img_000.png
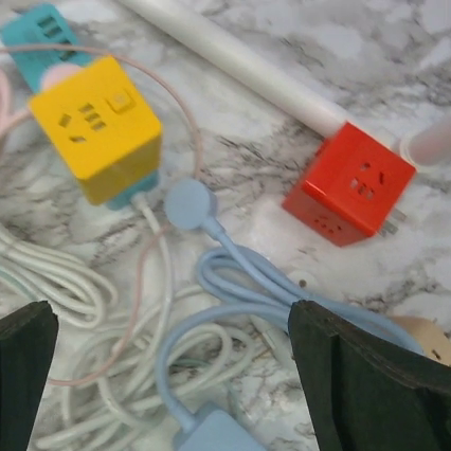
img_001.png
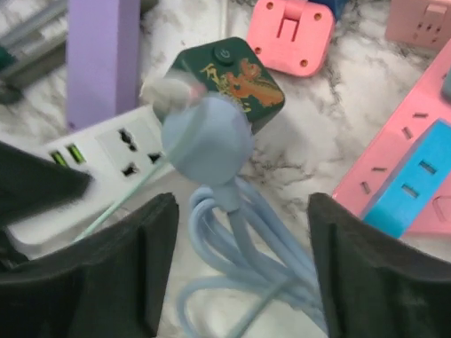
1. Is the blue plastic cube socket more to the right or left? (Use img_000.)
left
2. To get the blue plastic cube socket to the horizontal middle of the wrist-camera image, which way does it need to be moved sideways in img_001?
left
